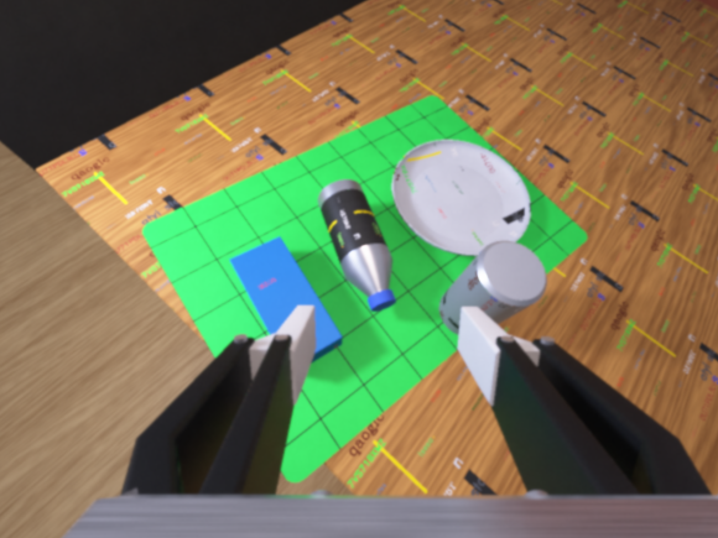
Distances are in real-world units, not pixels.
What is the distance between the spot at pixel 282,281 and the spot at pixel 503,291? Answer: 0.22 m
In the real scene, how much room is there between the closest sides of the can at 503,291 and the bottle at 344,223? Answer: 0.06 m
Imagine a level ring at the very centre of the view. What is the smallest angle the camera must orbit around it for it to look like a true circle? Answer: 26 deg
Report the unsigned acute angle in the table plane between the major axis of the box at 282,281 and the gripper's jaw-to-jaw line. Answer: 56 deg
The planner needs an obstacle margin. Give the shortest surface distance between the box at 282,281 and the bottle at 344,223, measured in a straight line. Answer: 0.04 m
